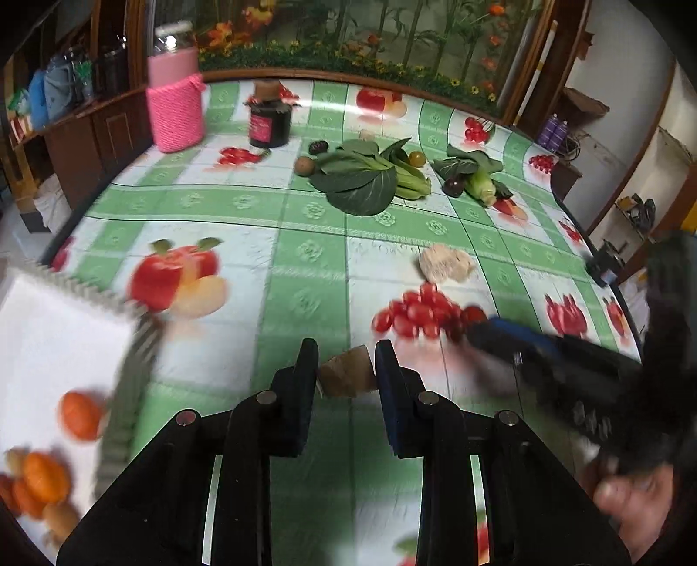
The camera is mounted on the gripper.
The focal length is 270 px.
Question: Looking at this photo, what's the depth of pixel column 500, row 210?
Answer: 33.6 cm

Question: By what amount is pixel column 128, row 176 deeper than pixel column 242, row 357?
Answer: 8.8 cm

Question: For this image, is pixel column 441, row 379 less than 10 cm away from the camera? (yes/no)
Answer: No

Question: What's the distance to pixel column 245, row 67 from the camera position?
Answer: 77.4 cm

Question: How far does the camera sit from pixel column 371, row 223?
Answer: 24.9 cm

